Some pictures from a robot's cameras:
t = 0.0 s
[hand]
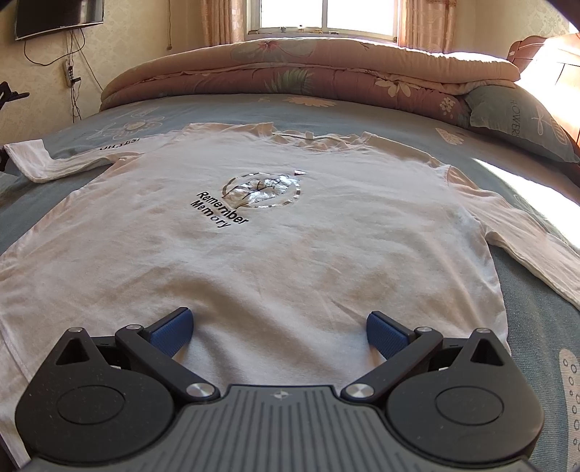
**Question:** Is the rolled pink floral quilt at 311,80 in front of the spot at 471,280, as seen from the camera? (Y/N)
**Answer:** N

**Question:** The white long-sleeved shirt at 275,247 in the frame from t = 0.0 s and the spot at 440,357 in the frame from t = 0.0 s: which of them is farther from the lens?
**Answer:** the white long-sleeved shirt at 275,247 in the frame from t = 0.0 s

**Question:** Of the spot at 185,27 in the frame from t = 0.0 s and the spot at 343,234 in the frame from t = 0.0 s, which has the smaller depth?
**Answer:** the spot at 343,234 in the frame from t = 0.0 s

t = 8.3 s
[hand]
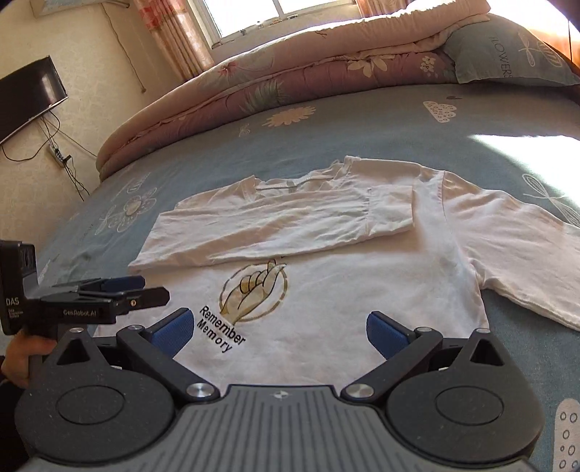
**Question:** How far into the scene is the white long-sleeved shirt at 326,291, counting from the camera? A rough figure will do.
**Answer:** approximately 25 cm

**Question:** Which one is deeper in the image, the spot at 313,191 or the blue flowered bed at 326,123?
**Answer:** the blue flowered bed at 326,123

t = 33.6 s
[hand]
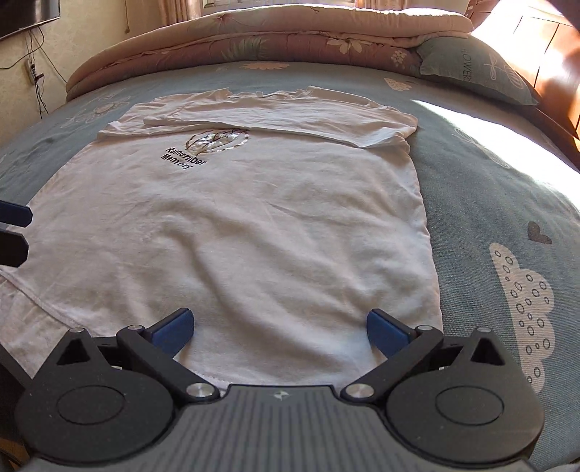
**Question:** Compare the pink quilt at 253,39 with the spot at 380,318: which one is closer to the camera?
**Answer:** the spot at 380,318

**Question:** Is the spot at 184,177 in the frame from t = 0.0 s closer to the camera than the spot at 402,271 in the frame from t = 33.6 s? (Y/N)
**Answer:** N

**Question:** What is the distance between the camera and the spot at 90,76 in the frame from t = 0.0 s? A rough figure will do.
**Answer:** approximately 126 cm

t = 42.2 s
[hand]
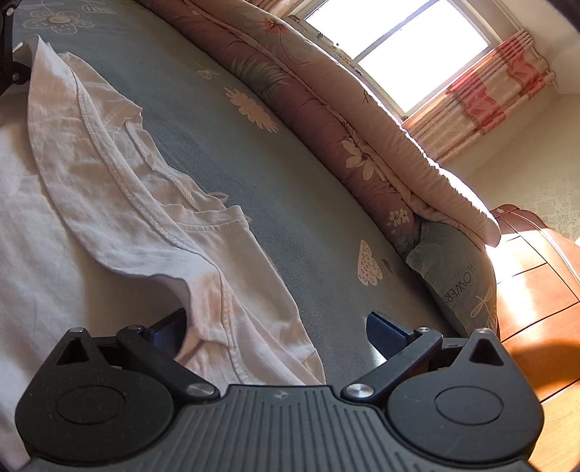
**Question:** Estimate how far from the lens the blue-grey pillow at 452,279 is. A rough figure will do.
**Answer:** approximately 56 cm

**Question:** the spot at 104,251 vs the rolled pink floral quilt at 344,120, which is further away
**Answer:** the rolled pink floral quilt at 344,120

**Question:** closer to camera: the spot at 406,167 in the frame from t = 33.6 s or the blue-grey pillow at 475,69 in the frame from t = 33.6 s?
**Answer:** the spot at 406,167 in the frame from t = 33.6 s

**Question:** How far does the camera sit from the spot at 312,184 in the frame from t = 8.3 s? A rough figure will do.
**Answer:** approximately 39 cm

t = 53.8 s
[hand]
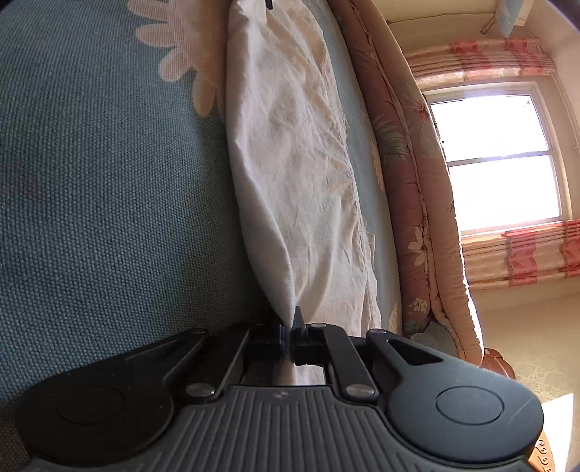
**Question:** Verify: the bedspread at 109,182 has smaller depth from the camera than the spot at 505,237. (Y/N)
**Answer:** Y

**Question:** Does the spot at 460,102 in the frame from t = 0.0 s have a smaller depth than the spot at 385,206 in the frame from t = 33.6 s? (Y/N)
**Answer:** N

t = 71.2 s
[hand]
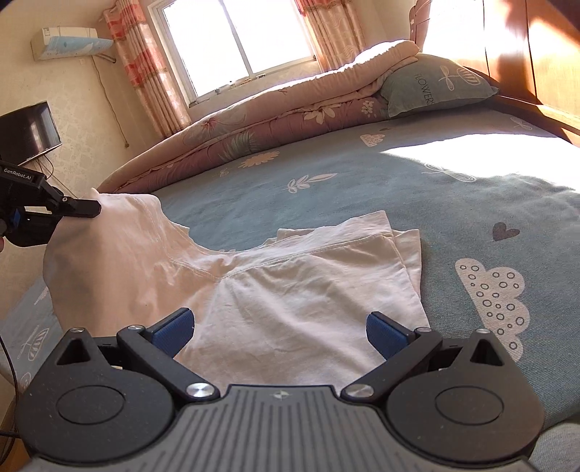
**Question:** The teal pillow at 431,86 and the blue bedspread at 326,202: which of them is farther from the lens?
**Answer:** the teal pillow

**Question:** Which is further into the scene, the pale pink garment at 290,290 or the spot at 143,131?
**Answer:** the spot at 143,131

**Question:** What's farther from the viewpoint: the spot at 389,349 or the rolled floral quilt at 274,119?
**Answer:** the rolled floral quilt at 274,119

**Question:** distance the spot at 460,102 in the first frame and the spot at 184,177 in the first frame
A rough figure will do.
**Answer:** approximately 86 cm

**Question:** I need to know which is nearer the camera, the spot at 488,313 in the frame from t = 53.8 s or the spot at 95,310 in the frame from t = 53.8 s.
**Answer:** the spot at 95,310 in the frame from t = 53.8 s

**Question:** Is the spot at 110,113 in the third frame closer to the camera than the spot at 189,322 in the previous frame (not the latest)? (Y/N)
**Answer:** N

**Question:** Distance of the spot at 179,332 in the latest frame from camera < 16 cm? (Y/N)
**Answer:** Y

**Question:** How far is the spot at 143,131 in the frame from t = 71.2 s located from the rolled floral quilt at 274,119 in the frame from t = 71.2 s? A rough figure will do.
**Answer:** approximately 185 cm

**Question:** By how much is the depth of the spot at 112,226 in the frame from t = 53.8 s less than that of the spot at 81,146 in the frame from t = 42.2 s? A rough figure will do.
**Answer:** 5 cm

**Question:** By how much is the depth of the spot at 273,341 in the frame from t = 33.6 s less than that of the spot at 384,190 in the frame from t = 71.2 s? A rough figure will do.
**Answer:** 28 cm

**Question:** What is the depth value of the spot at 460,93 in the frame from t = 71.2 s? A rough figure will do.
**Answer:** approximately 61 cm

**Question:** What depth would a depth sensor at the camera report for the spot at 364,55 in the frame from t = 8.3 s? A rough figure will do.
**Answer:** approximately 63 cm

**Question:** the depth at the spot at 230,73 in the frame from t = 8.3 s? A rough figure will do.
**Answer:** approximately 75 cm

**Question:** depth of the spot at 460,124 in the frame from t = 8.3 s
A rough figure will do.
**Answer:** approximately 37 cm

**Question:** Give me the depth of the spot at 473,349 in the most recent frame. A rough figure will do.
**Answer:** approximately 6 cm

